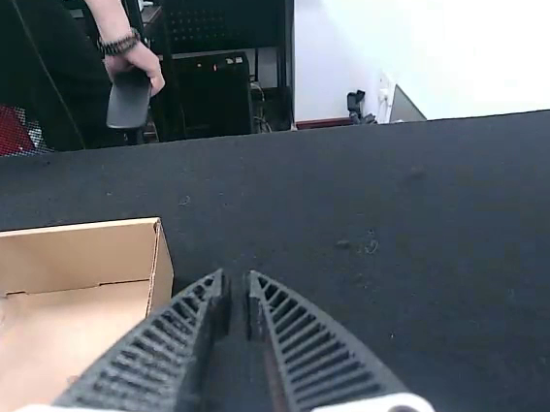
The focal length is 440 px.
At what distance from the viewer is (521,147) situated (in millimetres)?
388

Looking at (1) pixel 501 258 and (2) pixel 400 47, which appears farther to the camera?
(2) pixel 400 47

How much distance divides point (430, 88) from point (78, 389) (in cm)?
95.0

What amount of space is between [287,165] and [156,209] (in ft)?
0.392

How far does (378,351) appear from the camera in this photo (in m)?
0.243

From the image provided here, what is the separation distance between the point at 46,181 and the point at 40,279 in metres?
0.143

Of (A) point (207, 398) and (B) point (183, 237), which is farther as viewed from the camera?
(B) point (183, 237)

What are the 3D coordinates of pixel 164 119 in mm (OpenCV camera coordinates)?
(-304, -237, 1203)

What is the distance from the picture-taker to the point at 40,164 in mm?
419

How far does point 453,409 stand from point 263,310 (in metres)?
0.153

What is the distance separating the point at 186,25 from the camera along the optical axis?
138.0 centimetres

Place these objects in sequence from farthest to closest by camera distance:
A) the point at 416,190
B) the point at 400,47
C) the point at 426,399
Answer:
the point at 400,47, the point at 416,190, the point at 426,399

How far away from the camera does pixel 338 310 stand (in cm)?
26.6

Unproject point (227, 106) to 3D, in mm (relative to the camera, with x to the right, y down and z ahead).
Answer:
(-147, -309, 1359)

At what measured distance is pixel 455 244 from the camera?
30.2 centimetres

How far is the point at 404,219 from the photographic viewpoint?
32.4 cm

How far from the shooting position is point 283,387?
9.1cm
